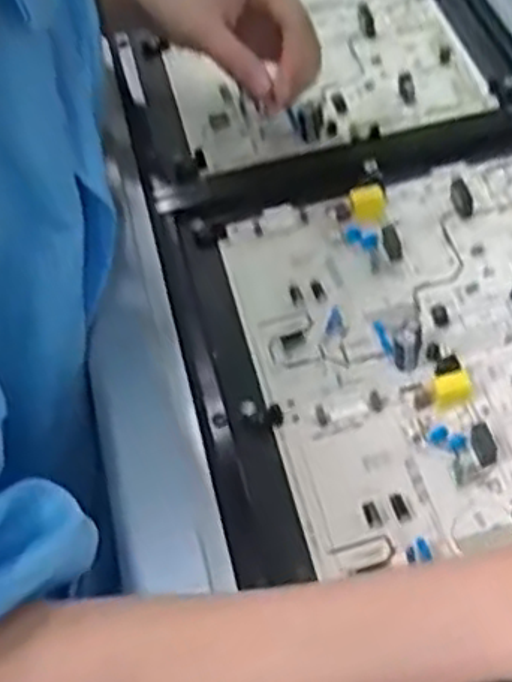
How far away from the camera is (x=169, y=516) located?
1.539 feet

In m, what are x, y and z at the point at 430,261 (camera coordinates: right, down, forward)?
(0.099, -0.044, 0.500)

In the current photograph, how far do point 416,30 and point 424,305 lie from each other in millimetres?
253

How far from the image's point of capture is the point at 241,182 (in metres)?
0.56

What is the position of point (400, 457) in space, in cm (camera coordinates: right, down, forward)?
(7.0, 5.7, 42.2)

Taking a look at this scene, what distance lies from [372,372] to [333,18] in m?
0.31

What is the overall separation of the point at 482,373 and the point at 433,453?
0.06m

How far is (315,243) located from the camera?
20.58 inches

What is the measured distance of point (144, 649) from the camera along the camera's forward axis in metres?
0.29

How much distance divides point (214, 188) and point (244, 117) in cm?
7.8

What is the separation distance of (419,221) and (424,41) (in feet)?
0.57

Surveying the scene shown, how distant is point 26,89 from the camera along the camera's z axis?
38.3 centimetres

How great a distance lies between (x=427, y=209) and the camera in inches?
20.73

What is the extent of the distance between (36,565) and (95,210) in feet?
0.68

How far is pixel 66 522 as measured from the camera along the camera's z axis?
0.33m

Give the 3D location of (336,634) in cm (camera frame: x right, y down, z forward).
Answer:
(2.7, 10.0, 29.3)

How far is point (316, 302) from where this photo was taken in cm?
49.5

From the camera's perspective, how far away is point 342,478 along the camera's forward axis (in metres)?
0.42
